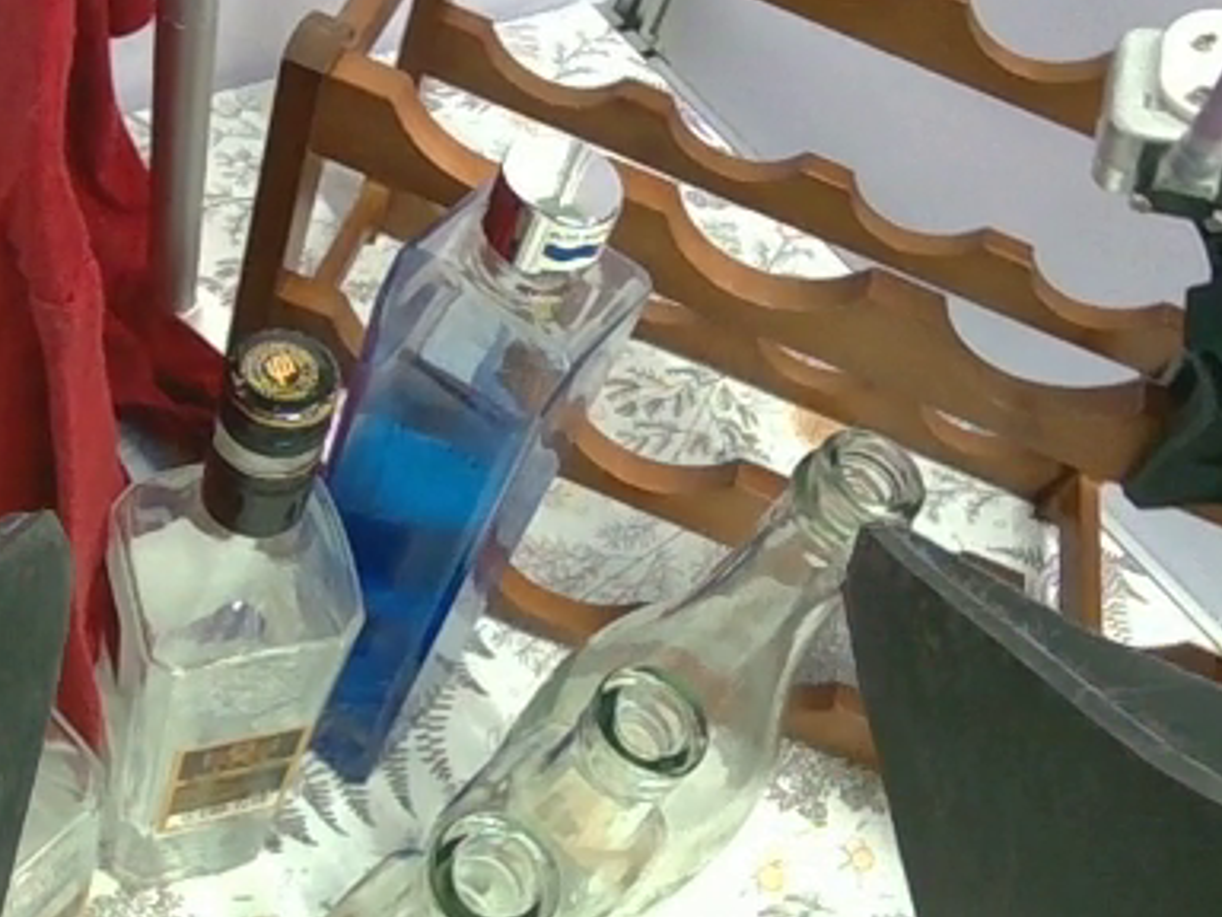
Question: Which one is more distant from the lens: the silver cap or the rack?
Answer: rack

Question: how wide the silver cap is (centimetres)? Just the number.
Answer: 3.3

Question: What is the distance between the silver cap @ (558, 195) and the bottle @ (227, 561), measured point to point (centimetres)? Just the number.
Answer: 13.6

